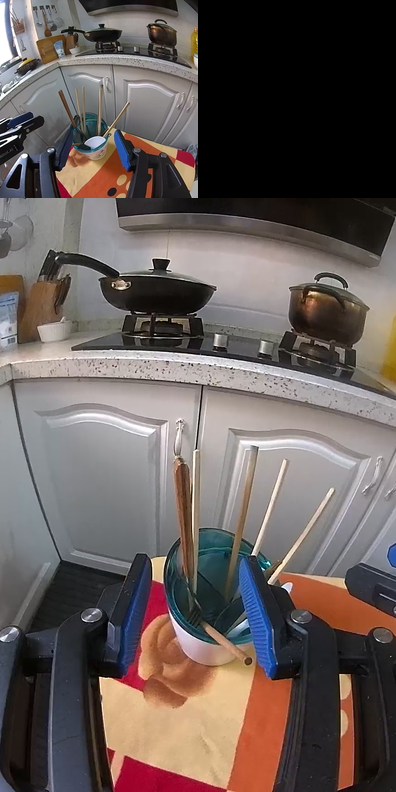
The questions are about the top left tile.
**Camera-wise, the cup located at <97, 152> or the spot at pixel <41, 44>, which is closer? Answer in a sentence.**
When the cup located at <97, 152> and the spot at pixel <41, 44> are compared by distance to the camera, the closer is the cup located at <97, 152>.

**how far the cloth located at <106, 175> from the chopsticks located at <99, 109>
Answer in a sentence.**
The real-world distance between the cloth located at <106, 175> and the chopsticks located at <99, 109> is approximately 22.7 centimetres.

**Check which of the spot at pixel <69, 48> and the chopsticks located at <99, 109> is farther from the camera. Answer in a sentence.**
Between the spot at pixel <69, 48> and the chopsticks located at <99, 109>, the one lying at greater depth is the spot at pixel <69, 48>.

**How big is the depth gap between the spot at pixel <68, 59> and the spot at pixel <166, 155>? Answer in a sentence.**
The distance from the camera to the spot at pixel <68, 59> exceeds that to the spot at pixel <166, 155> by 51.6 centimetres.

